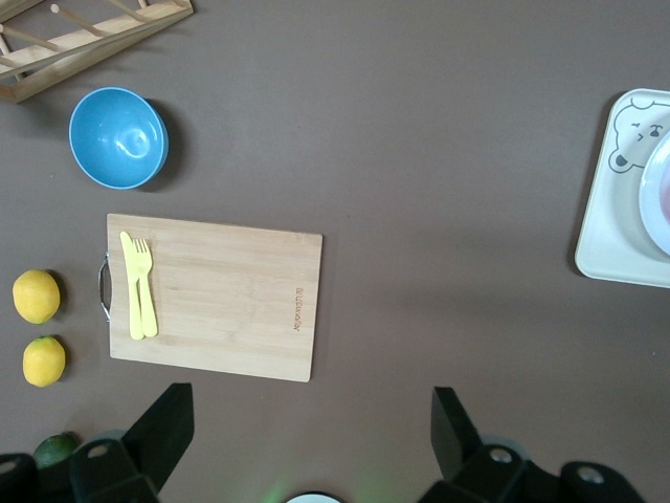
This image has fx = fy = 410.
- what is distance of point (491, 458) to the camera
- 10.5 centimeters
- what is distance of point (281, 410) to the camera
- 67.5 centimeters
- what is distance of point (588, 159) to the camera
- 57.3 centimeters
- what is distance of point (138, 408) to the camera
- 68.8 centimeters
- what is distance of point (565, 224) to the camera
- 59.2 centimeters
